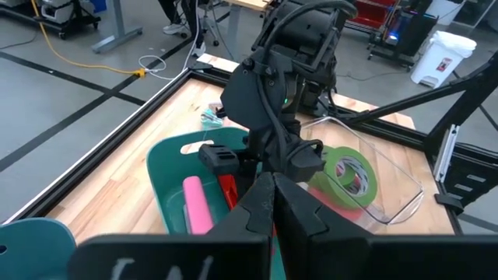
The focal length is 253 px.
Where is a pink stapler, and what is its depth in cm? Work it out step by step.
Pixel: (195, 206)
Edges: (185, 208), (206, 202)
Span in pixels = √((206 - 185)² + (208 - 202)²) = 22 px
True span ≈ 3.1 cm
Distance = focal length × true span / span in pixels = 253 × 3.1 / 22 = 35.7 cm
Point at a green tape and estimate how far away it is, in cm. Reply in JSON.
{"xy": [347, 173], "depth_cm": 51.2}
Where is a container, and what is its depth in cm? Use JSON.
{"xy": [404, 191], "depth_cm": 58.6}
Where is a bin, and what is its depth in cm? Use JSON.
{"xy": [168, 179], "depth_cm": 43.7}
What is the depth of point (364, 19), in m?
4.016
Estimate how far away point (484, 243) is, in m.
0.035
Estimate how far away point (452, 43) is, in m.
2.975
